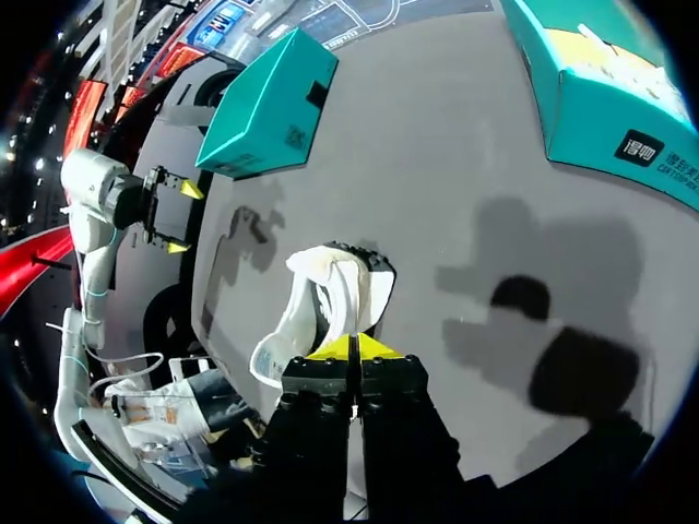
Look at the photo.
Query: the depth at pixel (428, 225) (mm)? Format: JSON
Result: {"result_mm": 265}
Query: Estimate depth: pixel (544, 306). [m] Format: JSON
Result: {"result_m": 0.173}
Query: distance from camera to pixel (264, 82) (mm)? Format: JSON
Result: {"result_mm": 514}
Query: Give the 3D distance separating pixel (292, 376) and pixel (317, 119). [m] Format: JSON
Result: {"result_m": 0.464}
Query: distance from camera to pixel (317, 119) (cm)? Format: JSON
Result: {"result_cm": 41.2}
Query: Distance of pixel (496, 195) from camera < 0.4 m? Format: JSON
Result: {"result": true}
